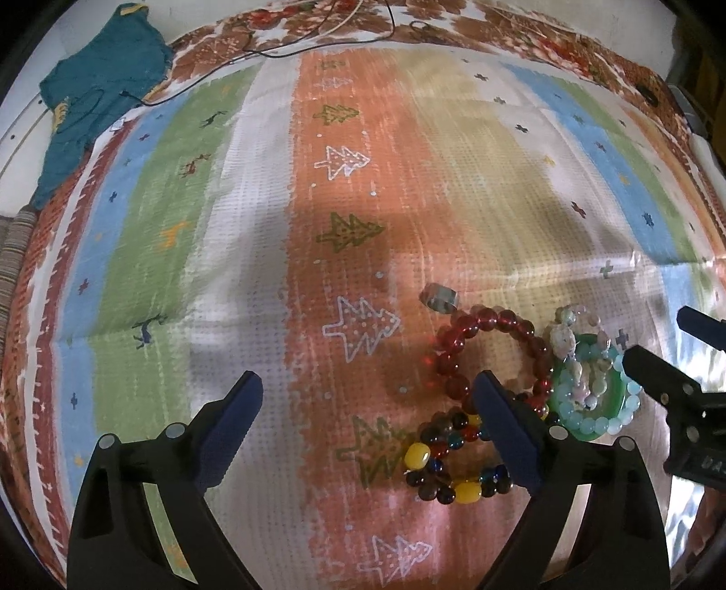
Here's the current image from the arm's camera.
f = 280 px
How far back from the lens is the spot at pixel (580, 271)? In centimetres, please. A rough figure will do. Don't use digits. Sixteen centimetres.
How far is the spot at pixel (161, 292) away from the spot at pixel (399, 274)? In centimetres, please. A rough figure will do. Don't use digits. Sixteen centimetres.
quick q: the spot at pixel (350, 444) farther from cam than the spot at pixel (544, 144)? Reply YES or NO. NO.
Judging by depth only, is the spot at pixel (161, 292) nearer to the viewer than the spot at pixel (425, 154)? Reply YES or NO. YES.
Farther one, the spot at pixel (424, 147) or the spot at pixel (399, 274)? The spot at pixel (424, 147).
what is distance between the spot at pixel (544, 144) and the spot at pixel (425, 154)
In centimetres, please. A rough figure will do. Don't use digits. Fourteen centimetres.
